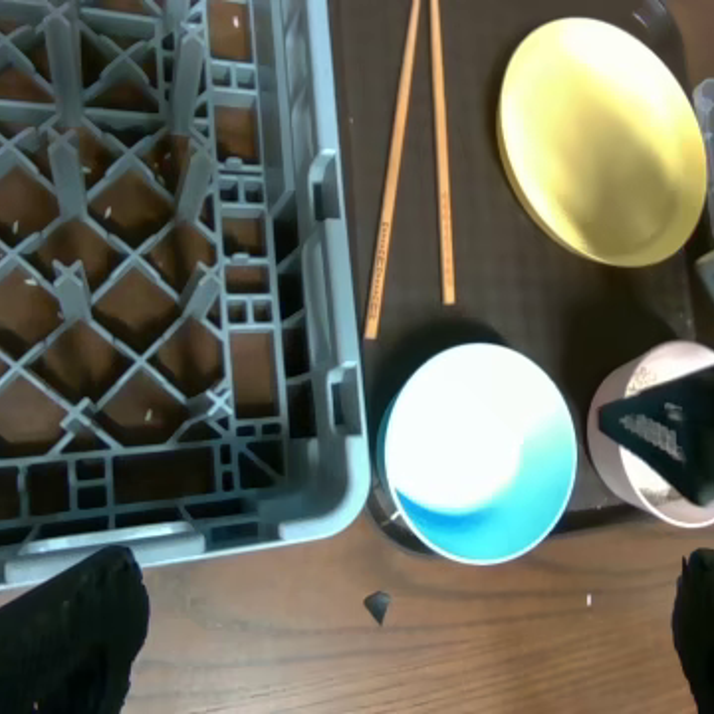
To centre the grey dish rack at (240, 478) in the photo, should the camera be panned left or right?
left
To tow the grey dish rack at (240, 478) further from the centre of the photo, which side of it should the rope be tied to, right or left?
left
